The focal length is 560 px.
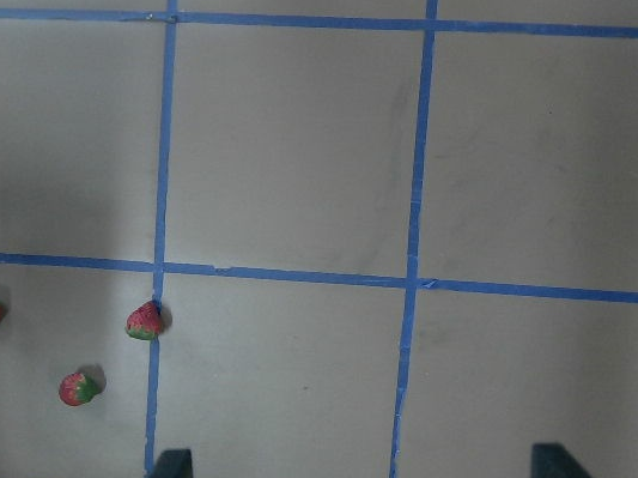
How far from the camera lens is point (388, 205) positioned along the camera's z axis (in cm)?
52.1

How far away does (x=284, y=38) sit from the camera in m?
0.522

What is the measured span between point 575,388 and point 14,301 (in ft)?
1.792

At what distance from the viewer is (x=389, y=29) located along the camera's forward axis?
516 mm

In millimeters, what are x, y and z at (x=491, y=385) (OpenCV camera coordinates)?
(162, 138, 520)

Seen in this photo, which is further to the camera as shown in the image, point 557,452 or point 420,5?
point 420,5

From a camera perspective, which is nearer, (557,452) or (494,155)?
(557,452)

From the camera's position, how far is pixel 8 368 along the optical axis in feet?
1.797

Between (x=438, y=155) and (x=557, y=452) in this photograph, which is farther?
(x=438, y=155)

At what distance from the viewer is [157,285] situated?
53.7 cm

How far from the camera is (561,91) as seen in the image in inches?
19.98

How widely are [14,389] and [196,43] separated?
0.384 metres

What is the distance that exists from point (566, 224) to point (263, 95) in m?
0.304

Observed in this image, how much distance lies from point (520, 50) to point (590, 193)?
144 millimetres

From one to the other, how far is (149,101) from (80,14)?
10.5 centimetres

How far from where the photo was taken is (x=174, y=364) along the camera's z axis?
53.8cm

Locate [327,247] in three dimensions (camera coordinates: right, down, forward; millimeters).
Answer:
(8, 8, 525)

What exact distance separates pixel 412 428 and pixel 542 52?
367 mm

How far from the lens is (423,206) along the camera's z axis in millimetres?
519

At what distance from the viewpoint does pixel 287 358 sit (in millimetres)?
531

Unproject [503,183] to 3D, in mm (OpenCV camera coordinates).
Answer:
(169, -50, 513)
